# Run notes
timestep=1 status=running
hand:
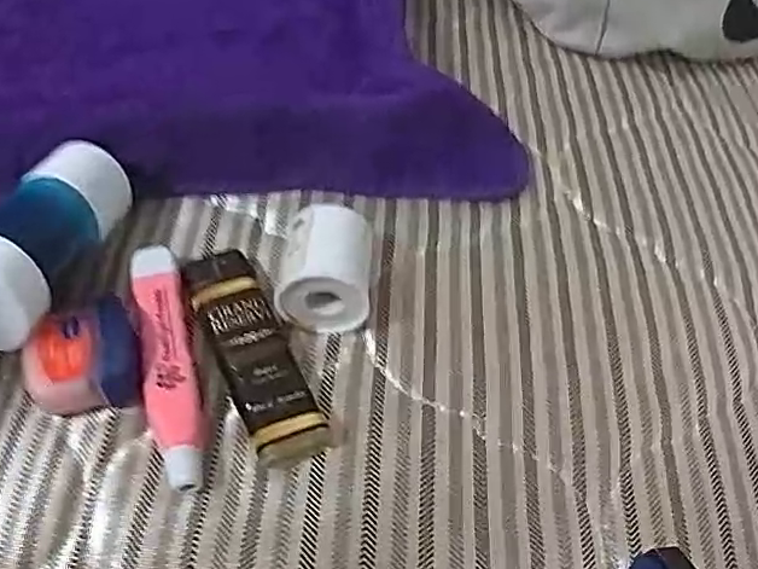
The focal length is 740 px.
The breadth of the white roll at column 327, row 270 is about 0.028 meters.
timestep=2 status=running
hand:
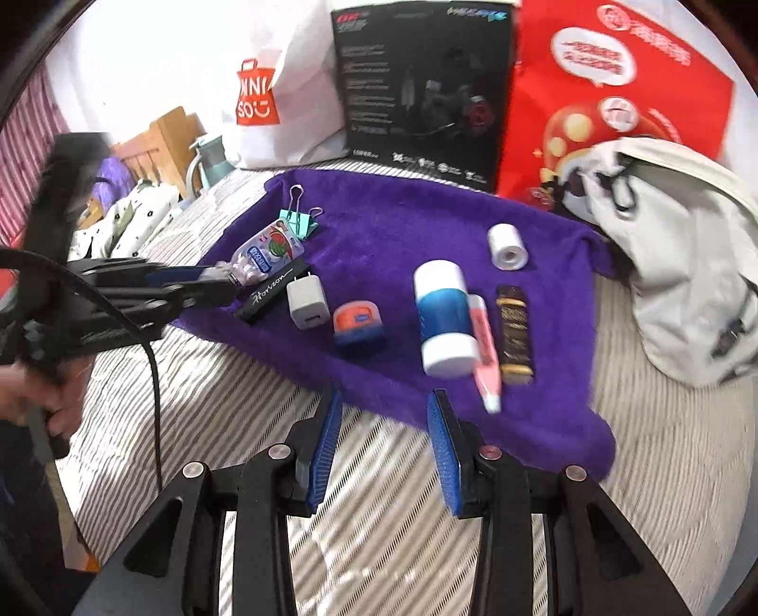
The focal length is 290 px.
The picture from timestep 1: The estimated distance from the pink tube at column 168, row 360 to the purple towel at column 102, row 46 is 0.196 meters.
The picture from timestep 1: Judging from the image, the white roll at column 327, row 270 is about 0.043 meters long.
